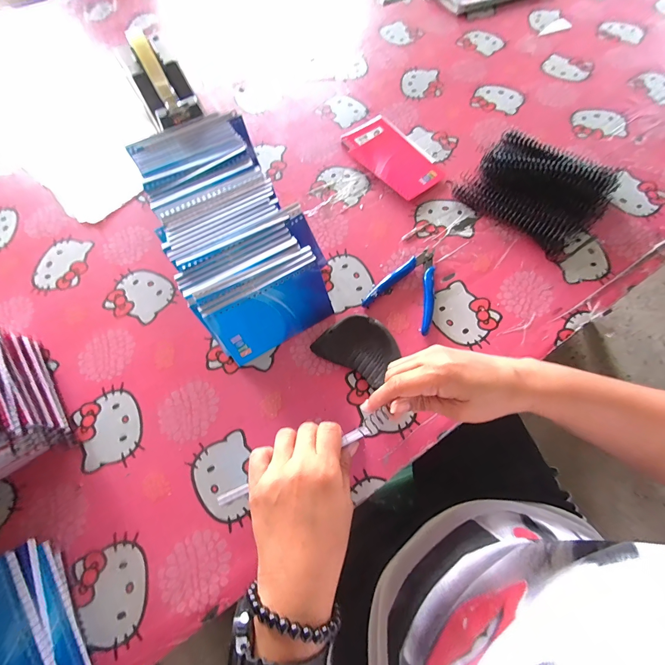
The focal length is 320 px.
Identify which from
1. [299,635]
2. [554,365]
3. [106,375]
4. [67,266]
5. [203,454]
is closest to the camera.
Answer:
[299,635]

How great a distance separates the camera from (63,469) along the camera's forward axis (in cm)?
33.2

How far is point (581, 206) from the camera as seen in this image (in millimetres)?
415

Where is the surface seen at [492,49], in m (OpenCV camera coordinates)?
(0.294, -0.519, 0.580)

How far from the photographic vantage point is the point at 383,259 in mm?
422

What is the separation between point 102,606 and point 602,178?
2.395 feet

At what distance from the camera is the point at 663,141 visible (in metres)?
0.477

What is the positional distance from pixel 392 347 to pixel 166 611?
0.327 meters

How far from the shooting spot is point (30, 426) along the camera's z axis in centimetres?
30.2

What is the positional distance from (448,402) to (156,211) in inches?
14.70

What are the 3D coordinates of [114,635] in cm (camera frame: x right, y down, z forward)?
(-19.4, 27.0, 28.2)

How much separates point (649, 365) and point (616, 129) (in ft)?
3.767

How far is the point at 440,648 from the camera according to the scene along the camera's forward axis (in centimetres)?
25.0

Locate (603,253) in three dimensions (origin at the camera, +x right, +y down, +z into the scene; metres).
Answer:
(0.353, -0.102, 0.412)

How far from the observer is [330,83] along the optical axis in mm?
563

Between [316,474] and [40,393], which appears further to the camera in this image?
[40,393]

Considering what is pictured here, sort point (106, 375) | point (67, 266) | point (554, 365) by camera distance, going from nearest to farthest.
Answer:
point (554, 365)
point (106, 375)
point (67, 266)

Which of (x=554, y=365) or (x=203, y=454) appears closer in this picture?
(x=554, y=365)

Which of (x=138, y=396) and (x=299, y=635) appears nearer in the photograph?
(x=299, y=635)

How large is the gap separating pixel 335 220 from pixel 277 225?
0.122m

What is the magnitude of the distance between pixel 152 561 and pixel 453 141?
663 mm

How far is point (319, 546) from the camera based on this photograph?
210mm

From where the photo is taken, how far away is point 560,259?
403 millimetres
